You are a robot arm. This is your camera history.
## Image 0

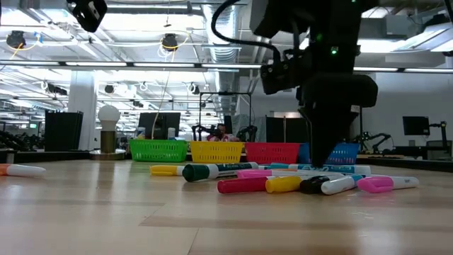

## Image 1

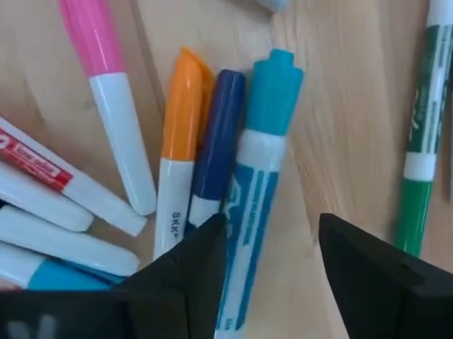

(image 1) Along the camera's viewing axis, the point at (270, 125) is 10 cm out.
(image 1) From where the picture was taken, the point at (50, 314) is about 4 cm away.
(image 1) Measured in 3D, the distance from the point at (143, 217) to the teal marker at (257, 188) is 5 cm.
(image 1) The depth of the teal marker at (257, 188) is 11 cm.
